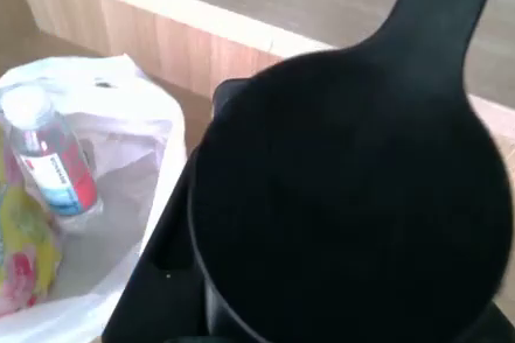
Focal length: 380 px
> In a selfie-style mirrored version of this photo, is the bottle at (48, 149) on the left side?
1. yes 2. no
2
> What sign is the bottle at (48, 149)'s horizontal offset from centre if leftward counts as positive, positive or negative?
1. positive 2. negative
1
